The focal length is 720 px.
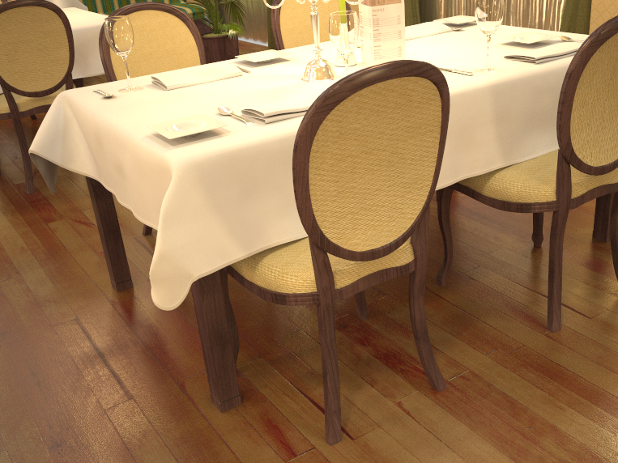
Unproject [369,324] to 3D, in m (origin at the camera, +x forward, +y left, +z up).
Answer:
(2.37, -0.20, -0.31)

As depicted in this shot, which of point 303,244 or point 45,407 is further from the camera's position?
point 45,407

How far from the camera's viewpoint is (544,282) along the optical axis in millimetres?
2512

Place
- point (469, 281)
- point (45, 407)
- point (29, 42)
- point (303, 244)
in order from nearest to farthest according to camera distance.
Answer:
point (303, 244) < point (45, 407) < point (469, 281) < point (29, 42)

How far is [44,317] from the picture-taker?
262cm

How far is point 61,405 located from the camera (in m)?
2.12

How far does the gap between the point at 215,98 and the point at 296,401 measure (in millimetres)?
935

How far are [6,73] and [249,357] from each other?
2.24m

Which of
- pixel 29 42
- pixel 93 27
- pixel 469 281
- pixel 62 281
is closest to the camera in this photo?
pixel 469 281

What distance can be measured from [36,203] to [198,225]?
2.32 metres

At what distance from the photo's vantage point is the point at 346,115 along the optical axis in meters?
1.52

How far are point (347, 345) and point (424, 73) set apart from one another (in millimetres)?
1003

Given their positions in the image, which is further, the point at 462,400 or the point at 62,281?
the point at 62,281

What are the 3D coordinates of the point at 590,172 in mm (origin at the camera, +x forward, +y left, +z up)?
(2077, -825, 175)

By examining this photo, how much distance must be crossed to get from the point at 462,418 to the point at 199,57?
6.34 ft

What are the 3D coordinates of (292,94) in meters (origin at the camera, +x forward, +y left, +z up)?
(2.17, 0.05, 0.41)

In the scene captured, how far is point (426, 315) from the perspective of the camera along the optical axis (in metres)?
2.39

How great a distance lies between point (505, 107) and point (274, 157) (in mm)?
791

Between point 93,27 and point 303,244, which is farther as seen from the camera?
point 93,27

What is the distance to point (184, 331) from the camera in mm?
2437

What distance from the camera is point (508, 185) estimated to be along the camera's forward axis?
2.18 m

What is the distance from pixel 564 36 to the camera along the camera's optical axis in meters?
2.59

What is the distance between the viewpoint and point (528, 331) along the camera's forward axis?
88.2 inches
